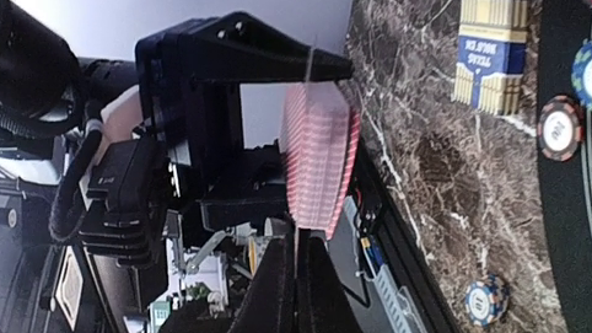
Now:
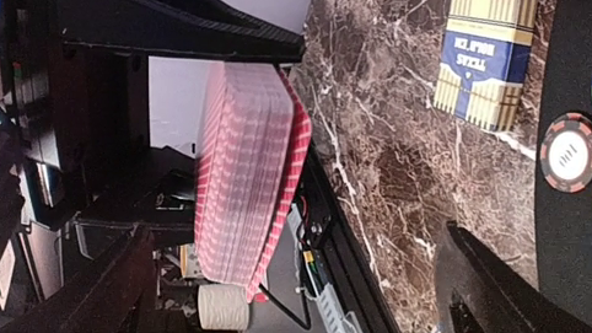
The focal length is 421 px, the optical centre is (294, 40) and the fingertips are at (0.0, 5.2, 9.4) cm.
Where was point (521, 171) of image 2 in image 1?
[526, 147]
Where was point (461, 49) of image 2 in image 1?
[471, 50]
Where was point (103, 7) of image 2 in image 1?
[215, 55]
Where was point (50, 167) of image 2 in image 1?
[182, 167]
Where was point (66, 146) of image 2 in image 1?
[194, 151]
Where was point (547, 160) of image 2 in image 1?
[542, 136]
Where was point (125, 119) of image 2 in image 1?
[227, 130]
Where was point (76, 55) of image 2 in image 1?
[198, 88]
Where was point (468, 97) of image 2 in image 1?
[479, 89]
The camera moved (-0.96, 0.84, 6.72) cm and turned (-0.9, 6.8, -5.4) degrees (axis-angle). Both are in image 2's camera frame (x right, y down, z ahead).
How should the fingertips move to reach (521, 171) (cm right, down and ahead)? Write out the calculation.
Same point in image 1: (526, 147)
Lens distortion: large, but it has little effect on this depth
Without the rotation = (526, 147) rotated by (0.9, -6.8, 5.4) degrees = (454, 152)
Disparity in x = 454 - 521 = -67 px
Pixels from centre = 454 - 294 = 160 px
Depth = (focal length · move right - pixels from centre · move ahead) / disparity = (421 · (-0.96) - 160 · 6.72) / (-67) = (-404.16 - 1075.2) / (-67) = -1479.36 / (-67) = 22.1 cm
Right of the camera ≈ 13.7 cm
Down from the camera ≈ 7.9 cm
From the fingertips = (right, down, depth) - fingertips = (13.7, 7.9, 22.1) - (0.0, 5.2, 9.4) = (13.7, 2.7, 12.7) cm
Between the fingers? no
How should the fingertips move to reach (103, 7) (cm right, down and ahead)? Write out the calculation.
Same point in image 1: (215, 55)
Lens distortion: too large to triangulate
Estimated depth ≈ 11.5 cm
Right of the camera ≈ -5.6 cm
Down from the camera ≈ -0.9 cm
From the fingertips = (right, down, depth) - fingertips = (-5.6, -0.9, 11.5) - (0.0, 5.2, 9.4) = (-5.6, -6.1, 2.1) cm
Between the fingers? no
